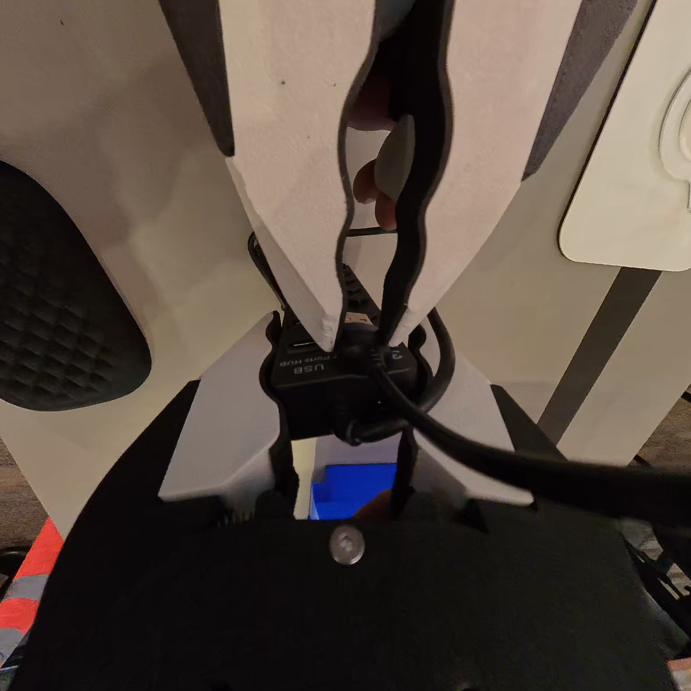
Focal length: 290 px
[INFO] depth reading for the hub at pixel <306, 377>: 3.4 in
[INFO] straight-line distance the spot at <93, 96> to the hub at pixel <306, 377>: 9.0 in
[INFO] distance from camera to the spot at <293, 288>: 3.0 in
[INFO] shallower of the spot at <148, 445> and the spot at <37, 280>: the spot at <148, 445>
